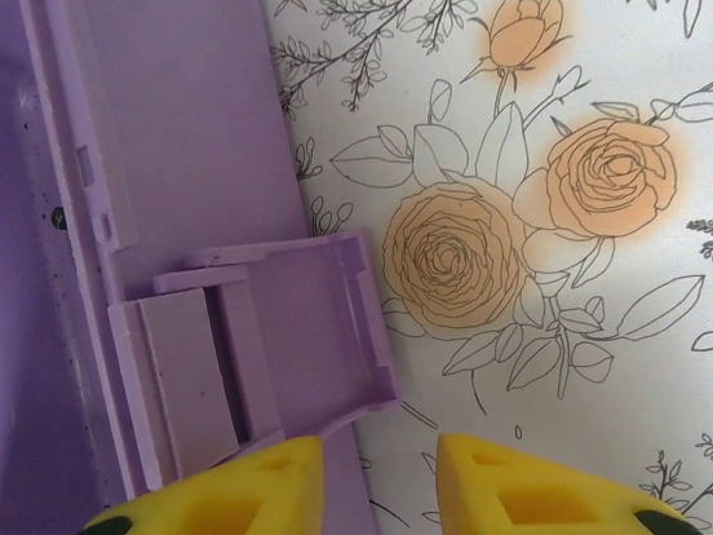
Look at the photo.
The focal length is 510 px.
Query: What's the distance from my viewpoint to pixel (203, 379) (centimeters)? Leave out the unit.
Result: 9.1
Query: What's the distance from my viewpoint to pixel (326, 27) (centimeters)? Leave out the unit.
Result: 14.1
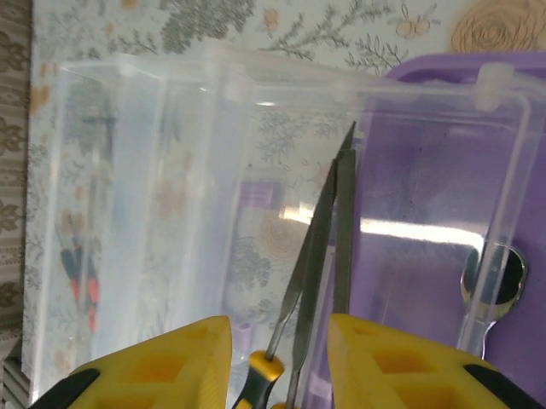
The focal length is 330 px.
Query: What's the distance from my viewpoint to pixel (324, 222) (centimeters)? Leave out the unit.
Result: 14.3
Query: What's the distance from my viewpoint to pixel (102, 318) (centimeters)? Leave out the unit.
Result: 15.9
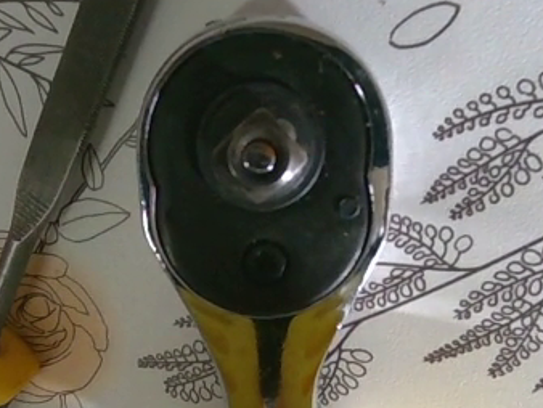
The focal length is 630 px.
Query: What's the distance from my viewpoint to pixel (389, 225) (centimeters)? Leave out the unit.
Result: 7.9
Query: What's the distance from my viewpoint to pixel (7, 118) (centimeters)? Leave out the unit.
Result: 8.8
